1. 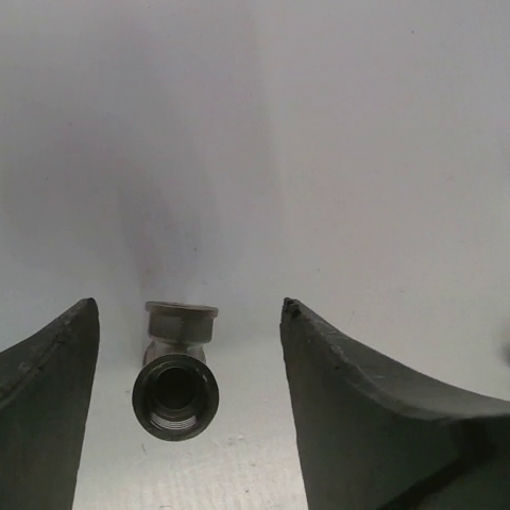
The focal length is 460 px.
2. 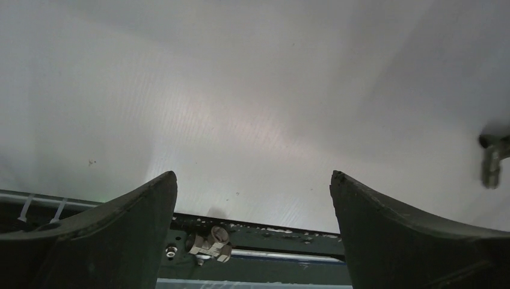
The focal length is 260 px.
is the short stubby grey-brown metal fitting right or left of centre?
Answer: right
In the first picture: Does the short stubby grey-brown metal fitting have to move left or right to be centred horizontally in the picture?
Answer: right
